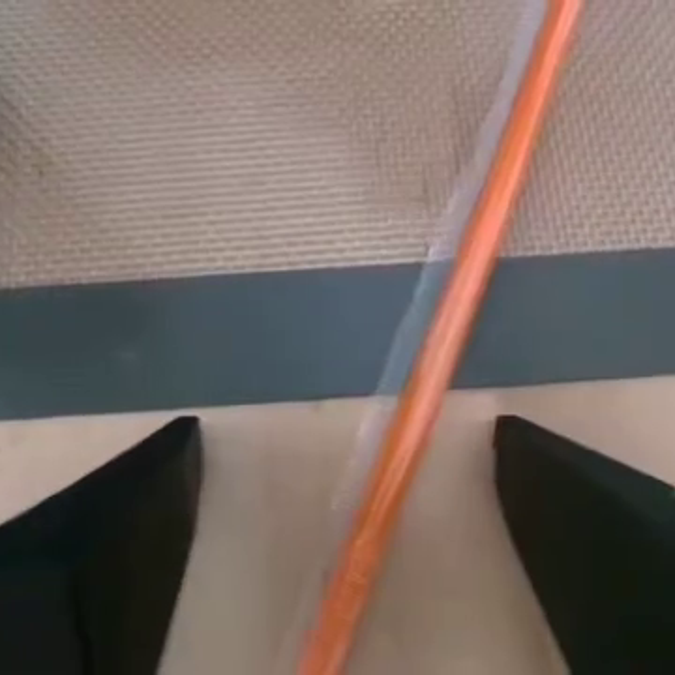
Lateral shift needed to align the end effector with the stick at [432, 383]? 0.5 inches to the right
